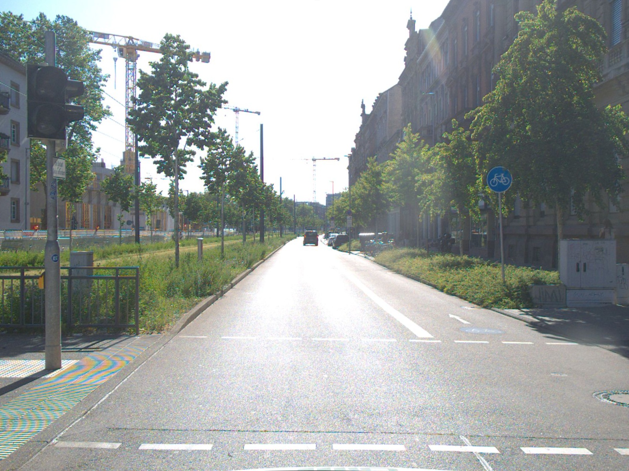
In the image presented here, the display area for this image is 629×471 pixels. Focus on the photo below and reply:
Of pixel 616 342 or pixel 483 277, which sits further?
pixel 483 277

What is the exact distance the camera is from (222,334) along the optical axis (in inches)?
379

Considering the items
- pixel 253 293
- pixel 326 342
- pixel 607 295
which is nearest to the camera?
pixel 326 342

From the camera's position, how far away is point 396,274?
86.6ft

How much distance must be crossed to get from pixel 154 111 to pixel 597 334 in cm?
1086

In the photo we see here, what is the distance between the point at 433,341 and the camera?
939 centimetres

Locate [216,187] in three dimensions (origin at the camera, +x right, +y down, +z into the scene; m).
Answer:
(-4.10, -1.94, 26.46)

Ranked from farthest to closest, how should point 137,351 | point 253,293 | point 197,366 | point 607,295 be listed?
point 253,293, point 607,295, point 137,351, point 197,366

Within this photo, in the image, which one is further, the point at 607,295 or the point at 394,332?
the point at 607,295

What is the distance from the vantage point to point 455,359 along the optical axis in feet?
26.4

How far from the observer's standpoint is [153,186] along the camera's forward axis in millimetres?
55482

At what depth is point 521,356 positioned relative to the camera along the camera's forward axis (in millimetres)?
8195

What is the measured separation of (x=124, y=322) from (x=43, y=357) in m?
2.26

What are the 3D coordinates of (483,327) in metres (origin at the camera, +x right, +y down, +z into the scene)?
(2.89, 1.51, 10.89)

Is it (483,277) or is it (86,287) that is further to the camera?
(483,277)

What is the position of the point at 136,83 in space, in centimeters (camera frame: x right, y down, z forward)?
(-457, -373, 1628)

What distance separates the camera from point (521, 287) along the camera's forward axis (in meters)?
14.8

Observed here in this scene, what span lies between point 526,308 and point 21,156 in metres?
52.3

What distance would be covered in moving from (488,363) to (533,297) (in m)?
7.05

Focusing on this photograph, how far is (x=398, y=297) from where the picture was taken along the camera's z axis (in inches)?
642

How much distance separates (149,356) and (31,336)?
2.54 m

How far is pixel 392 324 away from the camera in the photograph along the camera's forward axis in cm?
1114

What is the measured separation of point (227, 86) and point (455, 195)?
491 inches
